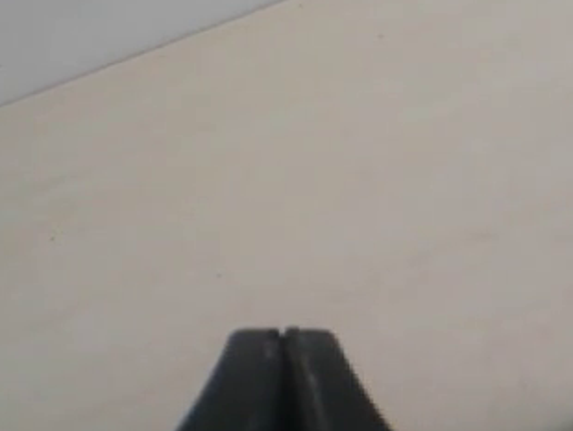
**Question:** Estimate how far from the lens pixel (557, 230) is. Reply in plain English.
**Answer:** It's about 20.9 inches away.

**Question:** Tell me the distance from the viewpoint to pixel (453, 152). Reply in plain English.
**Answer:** I'd estimate 22.9 inches.

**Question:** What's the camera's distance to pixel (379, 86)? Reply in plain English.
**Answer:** Roughly 24.8 inches.

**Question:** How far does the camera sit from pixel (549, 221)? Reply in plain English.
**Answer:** Maybe 21.1 inches.

